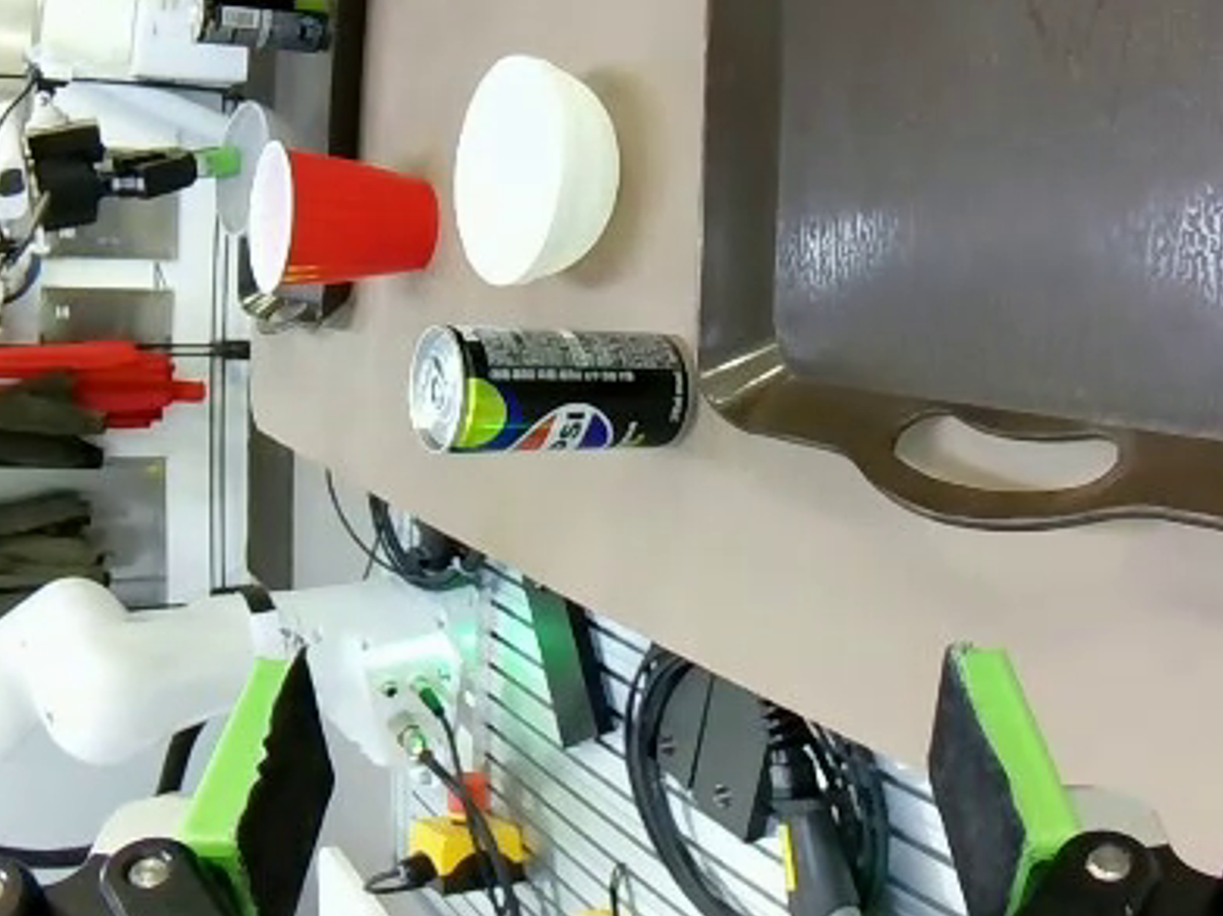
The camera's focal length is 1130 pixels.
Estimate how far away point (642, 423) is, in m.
0.489
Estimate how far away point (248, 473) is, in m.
4.172
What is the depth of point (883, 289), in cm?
39.8
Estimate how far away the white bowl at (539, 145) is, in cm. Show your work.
True size: about 10.4 cm
Edge pixels: (536, 60), (536, 279)
Size in pixels = 279 - 60 = 219 px
Distance from the camera = focal length * true size / size in pixels = 1130 * 10.4 / 219 = 53.7 cm
